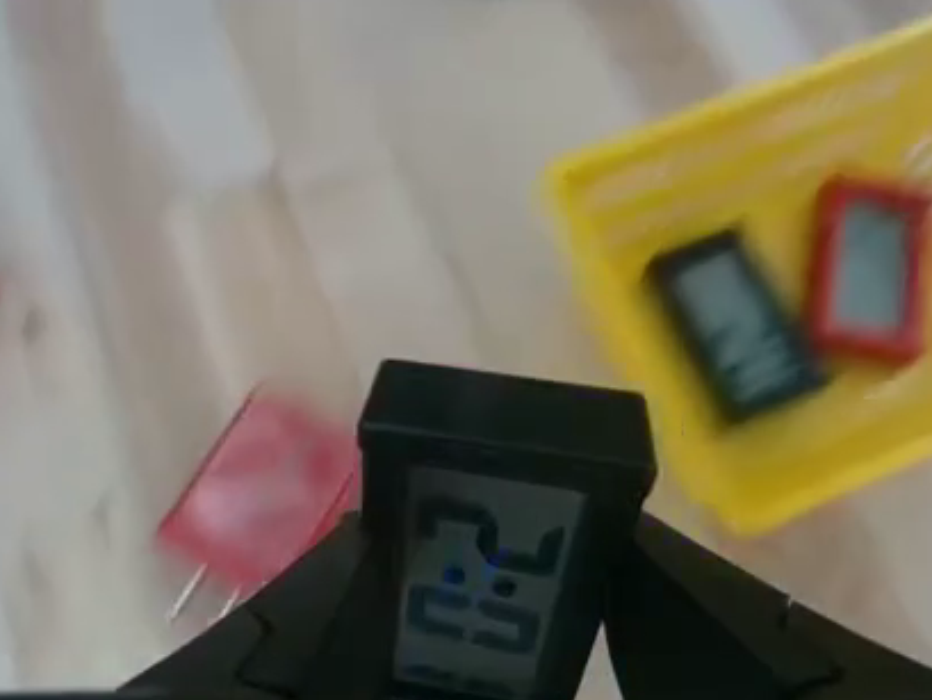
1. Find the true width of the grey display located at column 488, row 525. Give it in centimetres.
2.0 centimetres
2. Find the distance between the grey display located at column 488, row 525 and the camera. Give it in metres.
0.093 metres
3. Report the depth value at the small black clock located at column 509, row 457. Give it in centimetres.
8.7 centimetres
